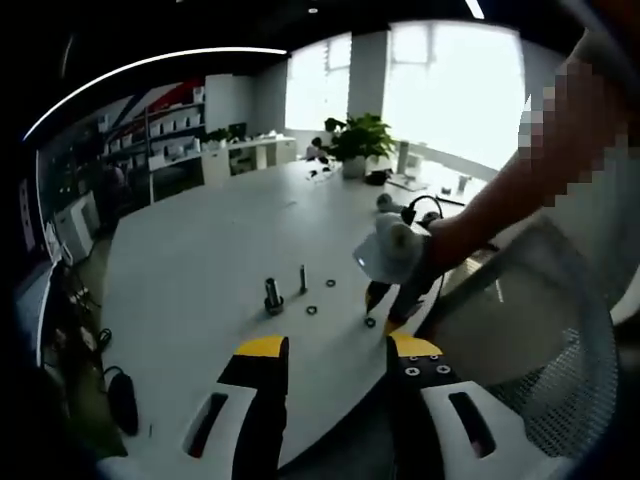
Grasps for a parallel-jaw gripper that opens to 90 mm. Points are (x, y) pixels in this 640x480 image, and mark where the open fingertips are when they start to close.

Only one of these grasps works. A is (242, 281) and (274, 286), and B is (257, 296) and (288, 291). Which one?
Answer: B

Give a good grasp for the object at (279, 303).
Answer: [[261, 295], [285, 294]]

